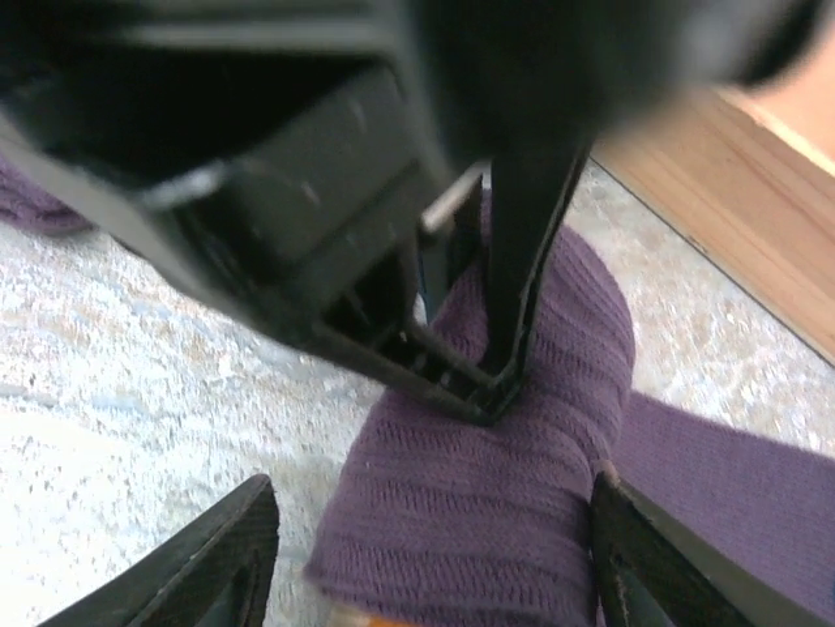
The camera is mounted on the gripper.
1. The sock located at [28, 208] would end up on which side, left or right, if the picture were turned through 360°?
Left
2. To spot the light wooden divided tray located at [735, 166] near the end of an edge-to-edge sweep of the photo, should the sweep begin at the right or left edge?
Left
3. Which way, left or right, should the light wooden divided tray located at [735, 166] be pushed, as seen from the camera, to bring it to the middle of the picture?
Left
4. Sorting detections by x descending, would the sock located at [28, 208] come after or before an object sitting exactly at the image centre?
After
